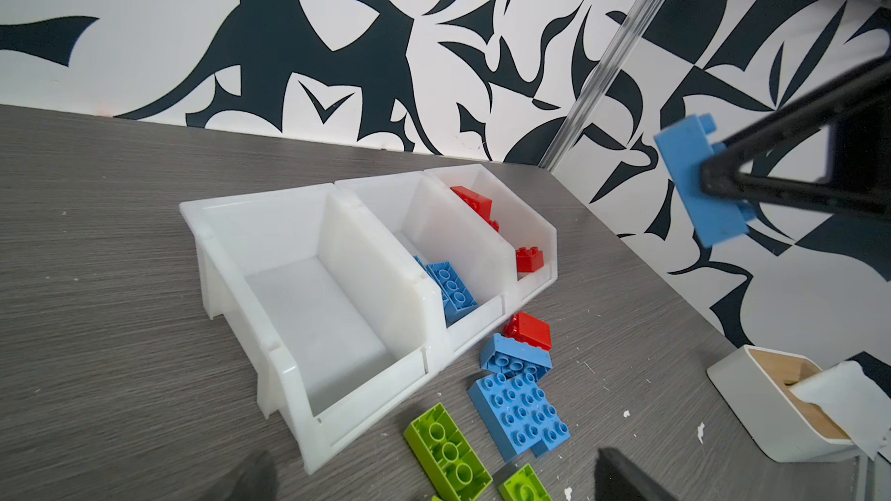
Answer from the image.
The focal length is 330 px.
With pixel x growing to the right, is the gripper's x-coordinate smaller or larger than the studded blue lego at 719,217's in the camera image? Smaller
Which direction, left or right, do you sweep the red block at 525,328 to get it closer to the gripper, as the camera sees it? Left
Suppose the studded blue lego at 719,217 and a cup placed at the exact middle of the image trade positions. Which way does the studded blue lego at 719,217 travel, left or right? Left
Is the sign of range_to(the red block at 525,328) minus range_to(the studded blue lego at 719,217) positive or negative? Positive
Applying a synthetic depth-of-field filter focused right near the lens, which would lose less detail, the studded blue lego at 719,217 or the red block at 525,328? The studded blue lego
